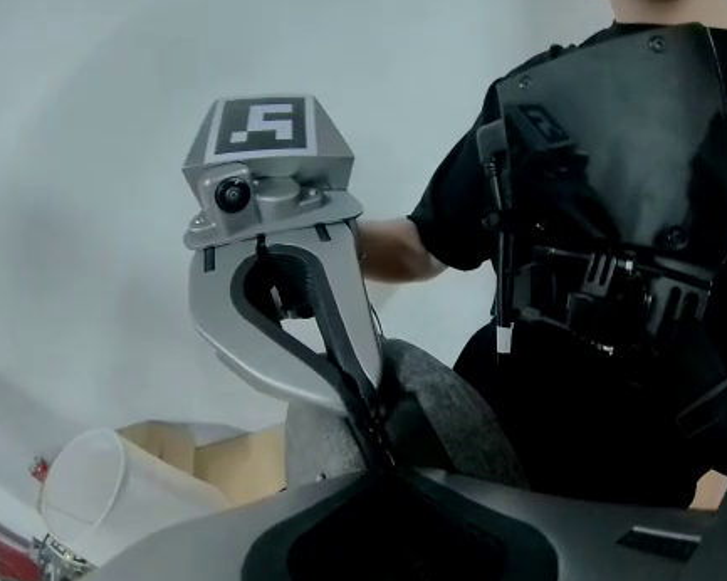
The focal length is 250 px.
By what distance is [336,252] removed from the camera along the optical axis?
0.129 m

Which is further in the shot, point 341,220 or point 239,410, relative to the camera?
point 239,410

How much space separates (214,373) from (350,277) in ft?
1.587

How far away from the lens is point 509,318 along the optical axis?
0.167 m

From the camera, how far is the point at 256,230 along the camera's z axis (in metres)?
0.131

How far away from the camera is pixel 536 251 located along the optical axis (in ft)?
0.452

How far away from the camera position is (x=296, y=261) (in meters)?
0.131

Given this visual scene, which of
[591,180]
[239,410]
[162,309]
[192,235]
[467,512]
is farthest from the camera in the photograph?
[239,410]

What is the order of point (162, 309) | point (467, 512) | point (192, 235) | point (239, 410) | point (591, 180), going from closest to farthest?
point (467, 512) → point (591, 180) → point (192, 235) → point (162, 309) → point (239, 410)

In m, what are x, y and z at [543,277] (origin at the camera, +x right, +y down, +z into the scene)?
(0.112, -0.012, 0.138)

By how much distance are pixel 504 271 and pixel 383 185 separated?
358 mm

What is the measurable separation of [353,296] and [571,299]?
0.121 meters

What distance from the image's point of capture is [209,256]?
12.4 centimetres

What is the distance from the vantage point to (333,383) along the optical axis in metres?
0.093

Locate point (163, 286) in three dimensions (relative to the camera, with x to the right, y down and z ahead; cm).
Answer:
(-33.2, -1.9, 37.7)

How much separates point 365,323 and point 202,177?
112 mm

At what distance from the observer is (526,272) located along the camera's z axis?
0.491ft

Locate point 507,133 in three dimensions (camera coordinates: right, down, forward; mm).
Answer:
(82, -98, 130)

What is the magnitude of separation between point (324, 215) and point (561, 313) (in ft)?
0.498

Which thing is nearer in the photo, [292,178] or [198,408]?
[292,178]

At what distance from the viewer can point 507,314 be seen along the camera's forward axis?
0.550 ft

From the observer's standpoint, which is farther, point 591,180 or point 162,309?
point 162,309

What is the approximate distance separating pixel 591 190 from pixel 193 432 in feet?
2.479
